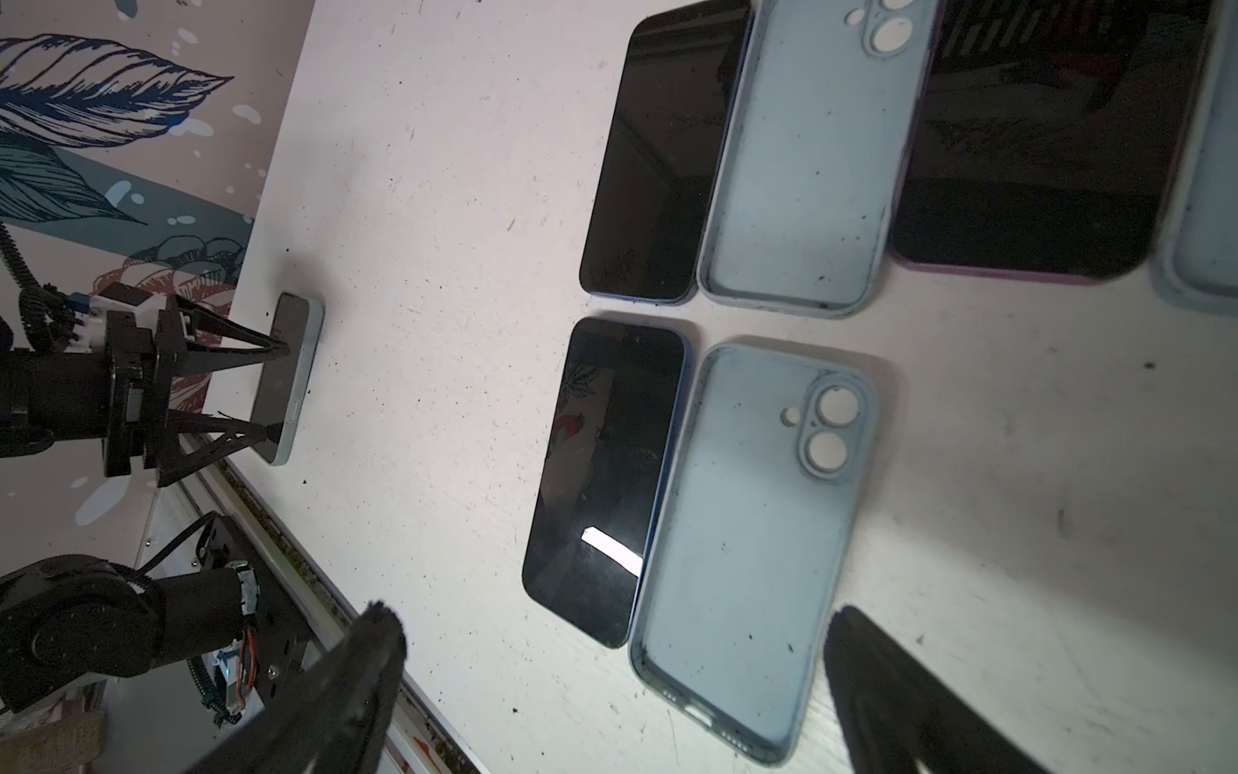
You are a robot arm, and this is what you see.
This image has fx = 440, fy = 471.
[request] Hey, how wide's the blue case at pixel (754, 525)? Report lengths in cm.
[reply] 7.7 cm
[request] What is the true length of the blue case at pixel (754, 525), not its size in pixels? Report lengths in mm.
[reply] 154 mm
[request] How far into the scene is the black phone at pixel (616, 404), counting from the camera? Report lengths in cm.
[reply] 22.1 cm
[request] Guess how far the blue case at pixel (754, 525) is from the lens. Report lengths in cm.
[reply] 18.7 cm
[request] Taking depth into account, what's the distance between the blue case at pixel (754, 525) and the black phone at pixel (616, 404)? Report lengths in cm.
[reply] 8.3 cm
